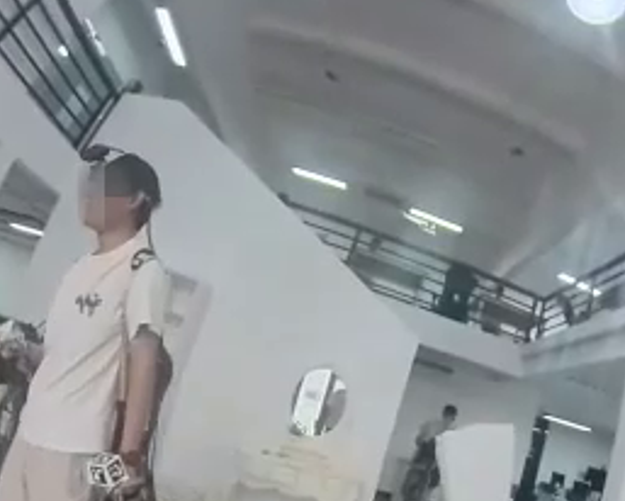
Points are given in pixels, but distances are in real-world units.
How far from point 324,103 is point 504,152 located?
10.378ft

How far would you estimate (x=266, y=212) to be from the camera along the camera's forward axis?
3.68m

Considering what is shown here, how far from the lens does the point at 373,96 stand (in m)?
6.26

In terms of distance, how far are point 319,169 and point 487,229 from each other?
3723 mm

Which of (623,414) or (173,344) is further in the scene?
(173,344)

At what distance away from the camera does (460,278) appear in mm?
5236

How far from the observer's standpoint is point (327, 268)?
347.8 centimetres

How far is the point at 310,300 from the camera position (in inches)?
132.83

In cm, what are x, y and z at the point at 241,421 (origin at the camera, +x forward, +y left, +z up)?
(300.3, 66.3, -136.5)

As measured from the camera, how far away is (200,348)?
10.674 feet

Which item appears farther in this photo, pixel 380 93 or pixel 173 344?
pixel 380 93

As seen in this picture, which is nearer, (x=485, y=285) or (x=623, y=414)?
(x=623, y=414)

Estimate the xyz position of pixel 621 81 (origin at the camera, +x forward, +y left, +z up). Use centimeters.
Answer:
(372.0, -353.3, 254.2)

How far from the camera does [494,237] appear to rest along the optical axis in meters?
7.36

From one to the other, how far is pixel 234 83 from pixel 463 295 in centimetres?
503.6

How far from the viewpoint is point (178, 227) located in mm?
3667

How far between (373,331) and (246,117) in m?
5.31
